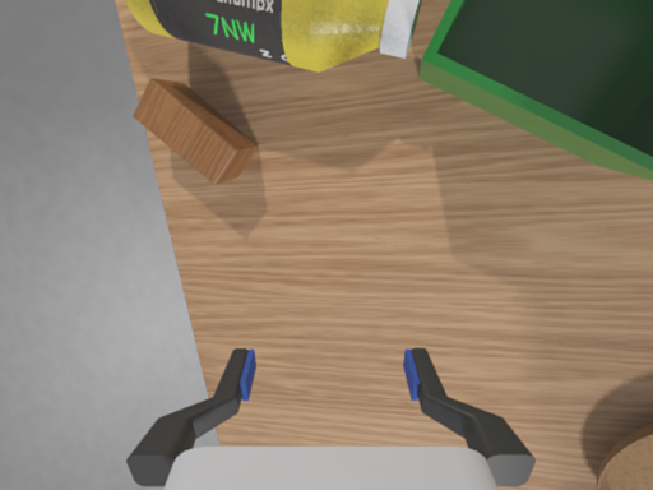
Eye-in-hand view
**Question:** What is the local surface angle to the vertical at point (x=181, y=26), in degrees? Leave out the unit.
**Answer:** 34

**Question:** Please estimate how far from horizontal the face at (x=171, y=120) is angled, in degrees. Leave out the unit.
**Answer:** 0

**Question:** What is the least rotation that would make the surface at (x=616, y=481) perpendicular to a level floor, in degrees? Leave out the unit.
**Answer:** 89

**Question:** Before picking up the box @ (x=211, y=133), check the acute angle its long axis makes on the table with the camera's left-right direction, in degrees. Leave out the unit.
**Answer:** 38

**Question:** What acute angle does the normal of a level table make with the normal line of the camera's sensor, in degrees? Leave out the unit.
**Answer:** 23

